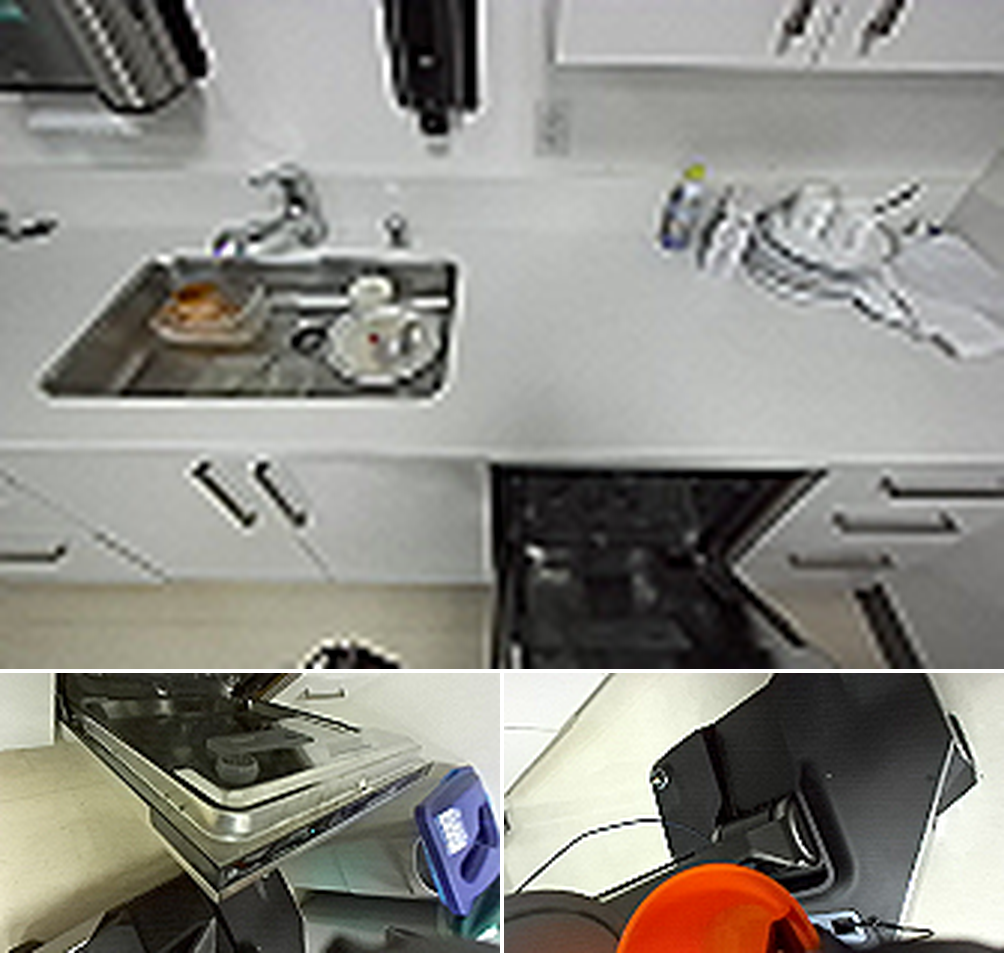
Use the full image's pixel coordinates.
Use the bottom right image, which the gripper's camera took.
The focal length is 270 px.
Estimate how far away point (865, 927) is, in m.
0.442
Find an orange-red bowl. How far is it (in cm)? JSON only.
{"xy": [719, 912], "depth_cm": 17.3}
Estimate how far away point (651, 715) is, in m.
1.079
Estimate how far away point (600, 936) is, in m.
0.209
